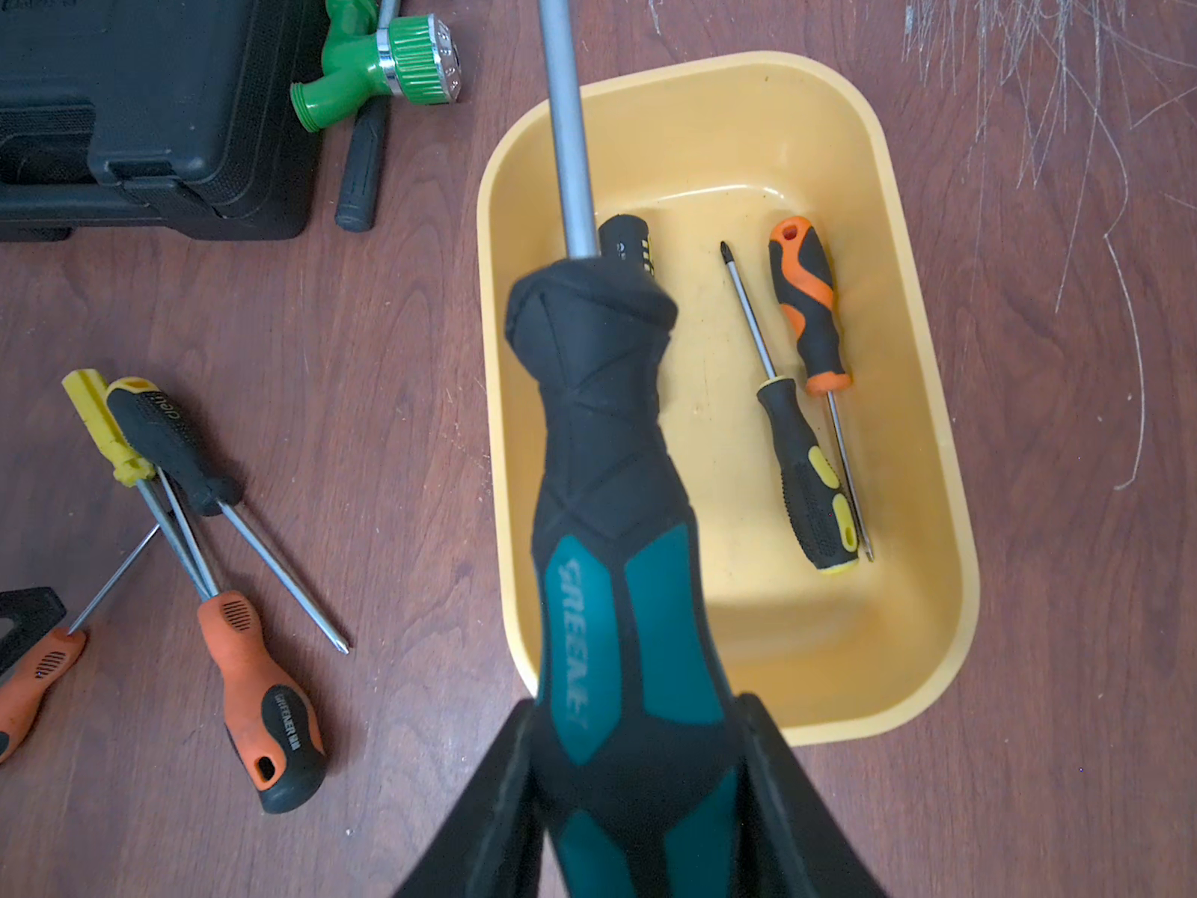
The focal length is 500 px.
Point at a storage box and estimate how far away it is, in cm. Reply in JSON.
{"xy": [723, 66], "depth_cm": 20.5}
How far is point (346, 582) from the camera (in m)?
0.258
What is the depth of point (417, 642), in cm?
24.9
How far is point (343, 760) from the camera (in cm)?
24.5
